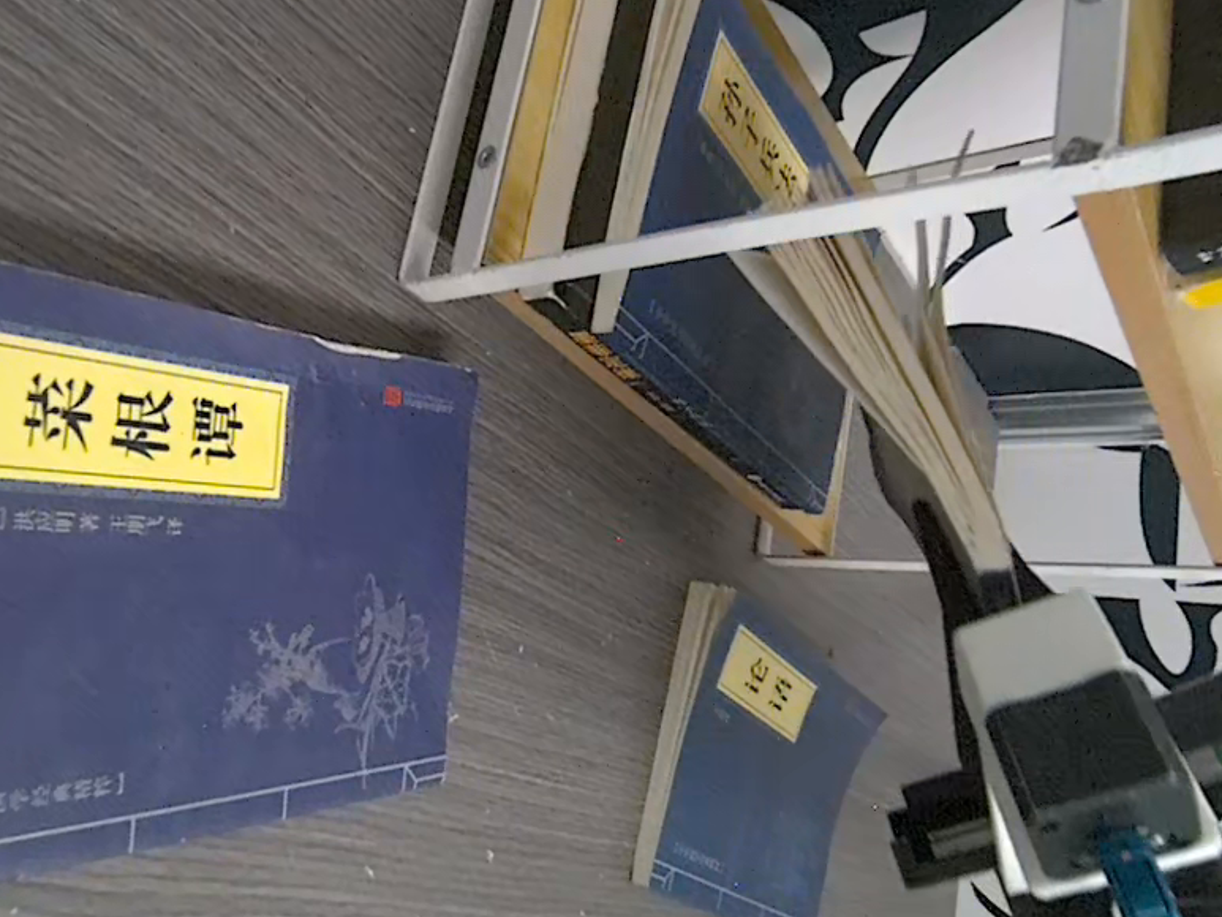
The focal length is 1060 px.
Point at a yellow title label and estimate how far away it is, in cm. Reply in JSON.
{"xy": [67, 415], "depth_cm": 25.0}
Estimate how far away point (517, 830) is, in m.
0.401
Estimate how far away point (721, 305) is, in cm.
38.9
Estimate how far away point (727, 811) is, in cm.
50.2
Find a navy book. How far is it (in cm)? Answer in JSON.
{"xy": [150, 625], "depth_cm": 27.1}
